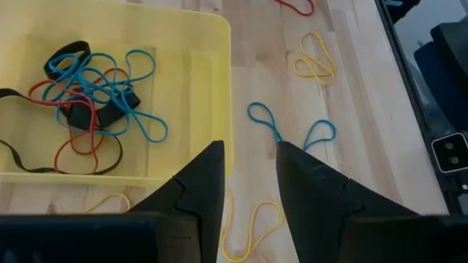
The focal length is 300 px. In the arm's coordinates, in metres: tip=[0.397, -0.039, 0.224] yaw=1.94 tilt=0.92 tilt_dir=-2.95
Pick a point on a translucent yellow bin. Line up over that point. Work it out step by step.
Translucent yellow bin: at (17, 23)
Spot straight below the gripper: (189, 232)
Gap right in the image ≈ -0.208 m
Gap up in the image ≈ 0.205 m
Image right, in the arm's axes = (cos(yaw), sin(yaw)) = (cos(1.94), sin(1.94)) = (-0.361, 0.933)
Image up, in the arm's axes = (-sin(yaw), cos(yaw)) = (-0.933, -0.361)
Move = gap right × image right + gap up × image up = -0.208 × (-0.361, 0.933) + 0.205 × (-0.933, -0.361) = (-0.116, -0.268) m
Goal = tip + move = (0.397, -0.039) + (-0.116, -0.268) = (0.281, -0.307) m
Length of the move = √((-0.116)² + (-0.268)²) = 0.292 m
Lined up already (within 0.02 m)? 0.292 ≥ 0.02, so no
